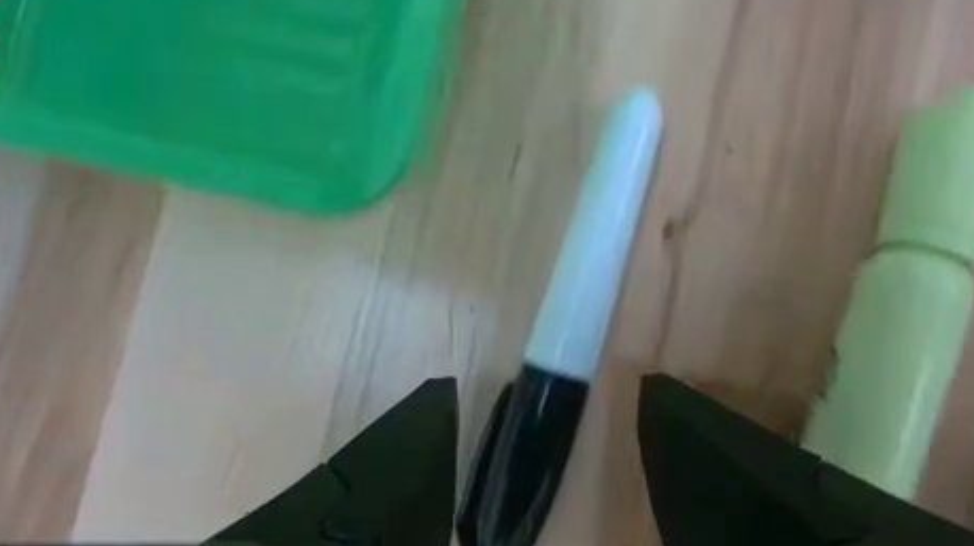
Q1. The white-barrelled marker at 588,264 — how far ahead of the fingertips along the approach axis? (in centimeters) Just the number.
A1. 1.6

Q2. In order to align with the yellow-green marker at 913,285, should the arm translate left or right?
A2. right

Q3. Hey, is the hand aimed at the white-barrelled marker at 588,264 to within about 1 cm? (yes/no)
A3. no

